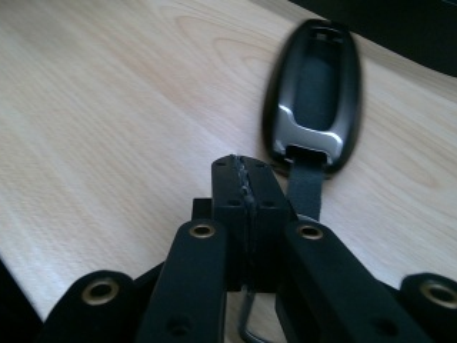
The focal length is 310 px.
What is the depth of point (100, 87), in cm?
15.2
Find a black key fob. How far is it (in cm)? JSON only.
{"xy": [312, 97], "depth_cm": 12.6}
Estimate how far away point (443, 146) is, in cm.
13.1
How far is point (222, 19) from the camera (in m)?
0.18
